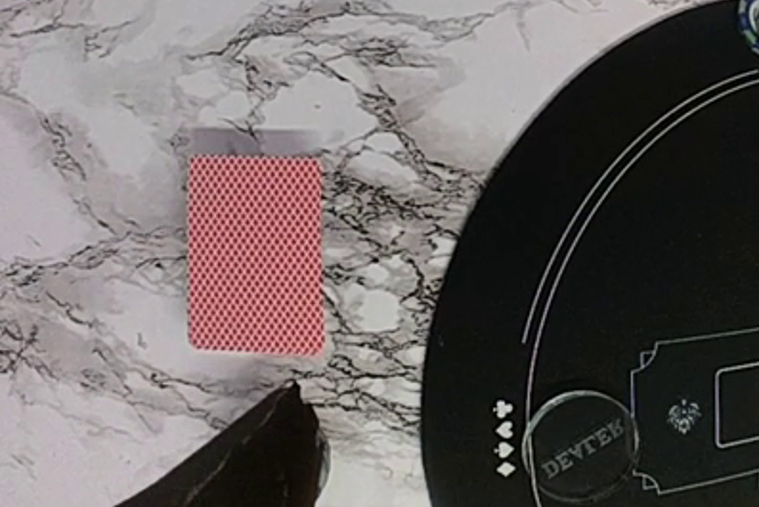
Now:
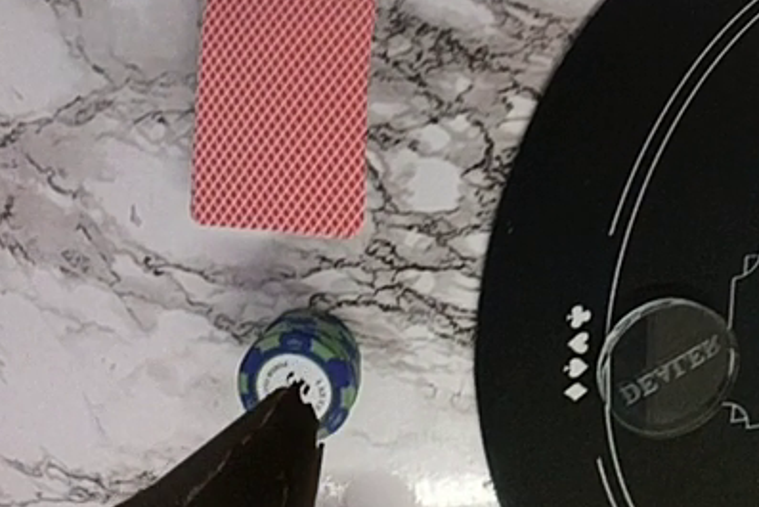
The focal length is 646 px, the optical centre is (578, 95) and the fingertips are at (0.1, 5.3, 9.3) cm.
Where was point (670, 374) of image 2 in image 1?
[582, 451]
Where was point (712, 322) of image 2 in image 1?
[615, 408]
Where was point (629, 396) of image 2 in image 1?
[550, 471]
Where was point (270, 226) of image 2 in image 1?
[252, 349]
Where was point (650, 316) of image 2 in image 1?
[562, 405]
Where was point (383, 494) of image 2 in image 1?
out of view
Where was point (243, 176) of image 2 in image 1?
[229, 309]
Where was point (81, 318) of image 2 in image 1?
[99, 423]
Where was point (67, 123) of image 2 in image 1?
[80, 267]
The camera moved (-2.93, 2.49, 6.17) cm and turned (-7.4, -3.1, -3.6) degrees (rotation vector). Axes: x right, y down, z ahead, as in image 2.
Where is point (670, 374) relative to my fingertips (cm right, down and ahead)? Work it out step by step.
In image 1: (582, 451)
Lens distortion: too large to triangulate
Estimated depth ≈ 24.6 cm
Right of the camera ≈ 3.8 cm
Down from the camera ≈ 11.4 cm
Offset = (right, down, depth) − fingertips = (3.8, 11.4, 24.6) − (0.1, 5.3, 9.3) = (3.7, 6.1, 15.3) cm
If I closed now, would that point be between the fingertips? no
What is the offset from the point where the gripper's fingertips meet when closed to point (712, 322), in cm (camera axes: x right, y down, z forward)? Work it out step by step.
In image 1: (615, 408)
Lens distortion: too large to triangulate
Estimated depth ≈ 25.3 cm
Right of the camera ≈ 5.6 cm
Down from the camera ≈ 9.4 cm
Offset = (right, down, depth) − fingertips = (5.6, 9.4, 25.3) − (0.1, 5.3, 9.3) = (5.5, 4.1, 16.0) cm
If I closed now, would that point be between the fingertips? no
